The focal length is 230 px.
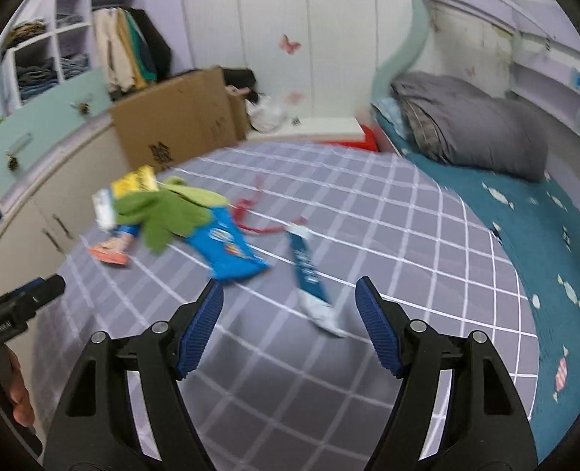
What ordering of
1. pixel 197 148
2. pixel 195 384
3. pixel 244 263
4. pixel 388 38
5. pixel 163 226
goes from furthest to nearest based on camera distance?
pixel 388 38 > pixel 197 148 > pixel 163 226 > pixel 244 263 > pixel 195 384

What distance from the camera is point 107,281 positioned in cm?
18.8

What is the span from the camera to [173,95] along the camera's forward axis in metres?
0.622

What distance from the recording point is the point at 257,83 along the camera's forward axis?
3.860 ft

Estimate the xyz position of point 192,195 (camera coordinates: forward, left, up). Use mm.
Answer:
(234, 107, 43)

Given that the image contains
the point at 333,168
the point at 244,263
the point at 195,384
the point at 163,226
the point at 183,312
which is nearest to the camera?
the point at 183,312

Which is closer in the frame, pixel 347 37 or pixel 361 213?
pixel 361 213

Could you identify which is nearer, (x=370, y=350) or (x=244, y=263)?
(x=370, y=350)

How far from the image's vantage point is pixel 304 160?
30.4cm

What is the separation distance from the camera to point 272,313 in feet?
0.527

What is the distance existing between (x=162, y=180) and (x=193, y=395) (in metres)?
0.309

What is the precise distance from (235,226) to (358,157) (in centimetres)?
19.5

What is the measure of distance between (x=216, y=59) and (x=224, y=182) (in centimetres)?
130.2

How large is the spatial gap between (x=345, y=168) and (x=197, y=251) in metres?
0.203

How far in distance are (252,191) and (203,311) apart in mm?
199

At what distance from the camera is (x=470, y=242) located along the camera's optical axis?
0.581 ft

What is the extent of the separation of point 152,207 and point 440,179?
0.867 metres

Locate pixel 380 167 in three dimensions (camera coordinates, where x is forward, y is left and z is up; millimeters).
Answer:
(277, -120, 87)

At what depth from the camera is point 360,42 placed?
36.37 inches

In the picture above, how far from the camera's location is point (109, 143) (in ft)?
2.326

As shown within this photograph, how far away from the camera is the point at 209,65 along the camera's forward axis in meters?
1.072

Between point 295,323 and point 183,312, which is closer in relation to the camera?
point 183,312

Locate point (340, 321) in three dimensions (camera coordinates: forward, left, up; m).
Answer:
(0.151, -0.035, -0.061)
